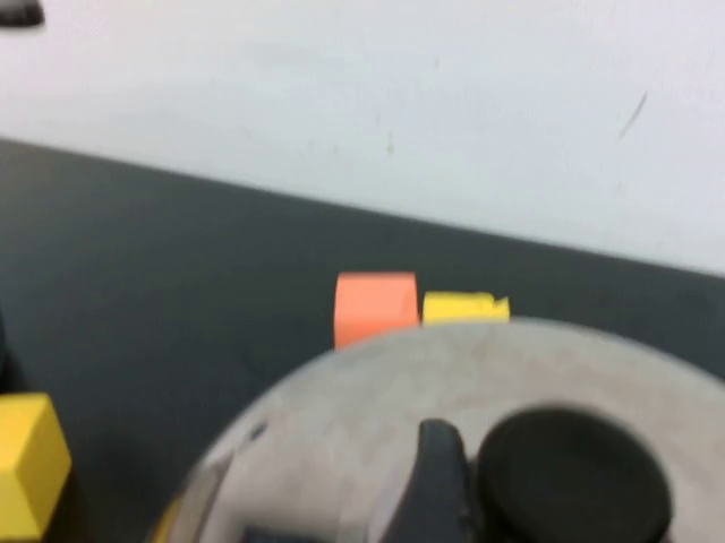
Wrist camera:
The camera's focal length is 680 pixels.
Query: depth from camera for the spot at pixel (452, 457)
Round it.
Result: Roughly 0.10m.
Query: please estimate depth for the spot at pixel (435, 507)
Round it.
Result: Roughly 0.08m.
